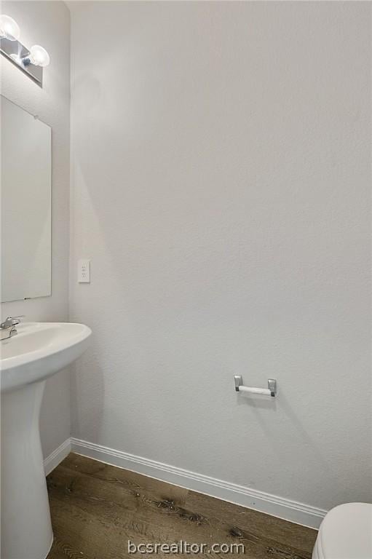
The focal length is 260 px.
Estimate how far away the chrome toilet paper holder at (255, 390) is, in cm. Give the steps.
Endpoints: (234, 384), (276, 388)
True size ≈ 18.5 cm
Size in pixels = √((276 − 234)² + (388 − 384)²) = 42 px
Distance from the camera = focal length × true size / size in pixels = 260 × 18.5 / 42 = 114.5 cm
